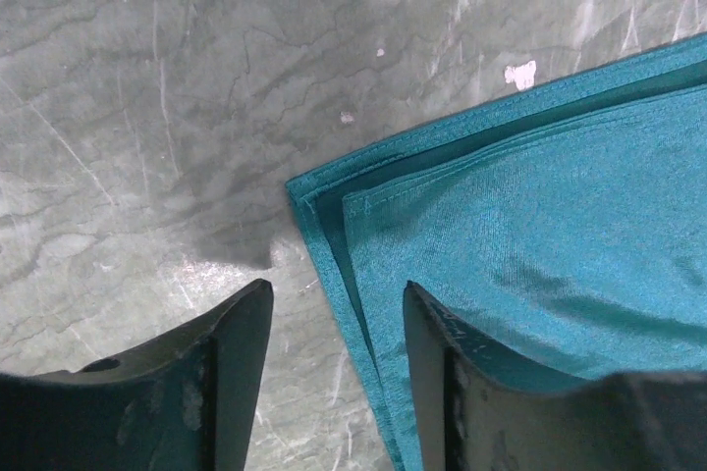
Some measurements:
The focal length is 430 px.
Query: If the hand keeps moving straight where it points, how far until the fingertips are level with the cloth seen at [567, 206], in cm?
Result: It's 4.2cm.
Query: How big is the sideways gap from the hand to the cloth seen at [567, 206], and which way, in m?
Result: 0.095m to the right, approximately.
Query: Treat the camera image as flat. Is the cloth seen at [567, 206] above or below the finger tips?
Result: The cloth seen at [567, 206] appears above the finger tips in the camera image.
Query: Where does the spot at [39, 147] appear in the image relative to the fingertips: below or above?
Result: The spot at [39, 147] appears above the fingertips in the image.
